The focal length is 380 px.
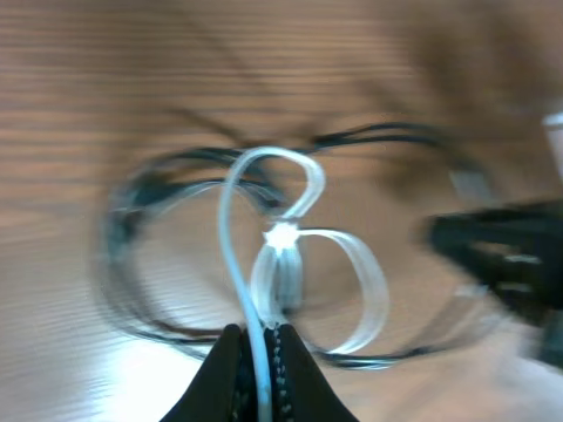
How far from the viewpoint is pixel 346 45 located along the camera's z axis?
0.312 meters

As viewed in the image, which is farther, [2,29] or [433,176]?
[433,176]

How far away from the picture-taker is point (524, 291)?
0.219 meters

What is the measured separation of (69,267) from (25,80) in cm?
12.5

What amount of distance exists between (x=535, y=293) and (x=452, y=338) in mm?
159

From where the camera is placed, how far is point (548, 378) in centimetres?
39.4

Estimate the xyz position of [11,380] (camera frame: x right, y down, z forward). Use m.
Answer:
(-0.174, 0.109, 0.233)

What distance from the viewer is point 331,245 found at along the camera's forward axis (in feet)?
1.017

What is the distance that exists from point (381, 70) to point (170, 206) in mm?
207

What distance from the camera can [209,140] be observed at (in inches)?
10.82

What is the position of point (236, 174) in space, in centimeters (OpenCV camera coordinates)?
(-3.4, -2.7, 28.2)

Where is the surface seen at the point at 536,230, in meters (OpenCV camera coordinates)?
(0.135, 0.010, 0.208)

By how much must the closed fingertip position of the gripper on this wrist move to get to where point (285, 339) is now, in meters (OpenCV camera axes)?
(0.007, -0.006, -0.013)

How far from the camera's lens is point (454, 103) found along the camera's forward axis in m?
0.350

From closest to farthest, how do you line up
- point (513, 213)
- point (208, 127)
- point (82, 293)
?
point (513, 213) → point (82, 293) → point (208, 127)

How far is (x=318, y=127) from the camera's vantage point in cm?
30.5

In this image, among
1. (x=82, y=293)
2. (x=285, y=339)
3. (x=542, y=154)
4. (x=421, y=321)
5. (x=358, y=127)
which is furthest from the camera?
(x=542, y=154)

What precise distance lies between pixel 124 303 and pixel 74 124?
0.409ft

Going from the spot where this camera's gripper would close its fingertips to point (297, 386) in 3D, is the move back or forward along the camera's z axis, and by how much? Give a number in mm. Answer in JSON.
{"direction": "back", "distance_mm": 31}

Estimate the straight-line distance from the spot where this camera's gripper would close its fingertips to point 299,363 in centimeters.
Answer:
2.6

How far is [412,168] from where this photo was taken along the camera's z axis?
0.336 metres

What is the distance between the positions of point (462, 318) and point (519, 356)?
8.2 centimetres

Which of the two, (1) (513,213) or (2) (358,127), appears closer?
(1) (513,213)

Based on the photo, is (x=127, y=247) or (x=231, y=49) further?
(x=231, y=49)

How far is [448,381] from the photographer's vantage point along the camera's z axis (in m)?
0.352

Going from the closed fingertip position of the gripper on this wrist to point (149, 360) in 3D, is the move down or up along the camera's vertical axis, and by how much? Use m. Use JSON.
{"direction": "down", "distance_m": 0.071}

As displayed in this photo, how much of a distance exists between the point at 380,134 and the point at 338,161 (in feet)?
0.152
